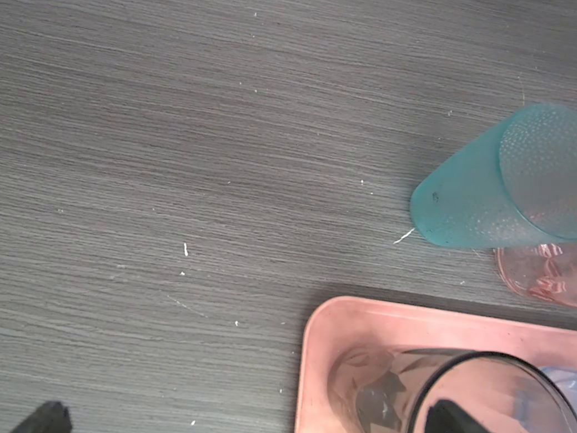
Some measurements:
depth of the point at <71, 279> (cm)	27
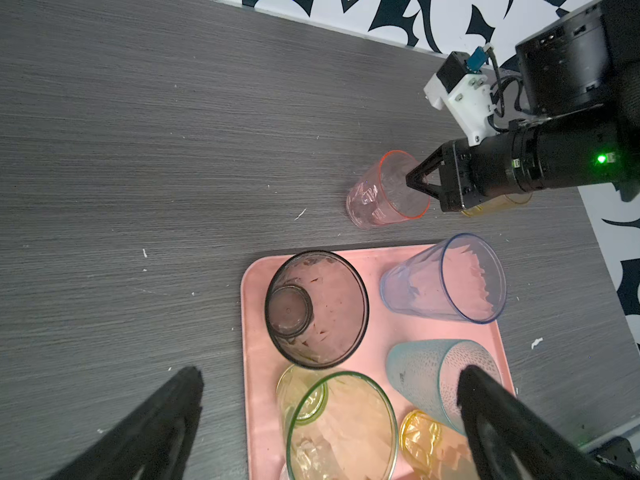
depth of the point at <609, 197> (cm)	60
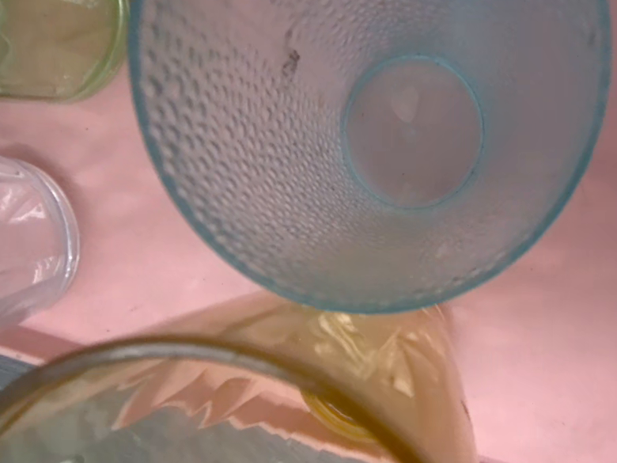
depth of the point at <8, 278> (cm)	21
